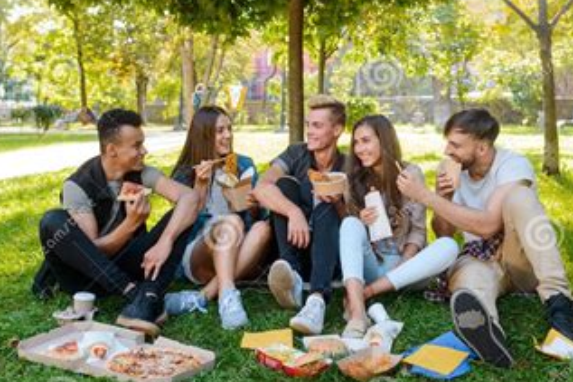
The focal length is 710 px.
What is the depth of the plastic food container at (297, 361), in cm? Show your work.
Edges: (254, 350), (327, 367)
Real span ≈ 37.6 cm
Apparent span = √((327 − 254)² + (367 − 350)²) = 75 px
Depth = focal length × real span / apparent span = 710 × 37.6 / 75 = 355.9 cm
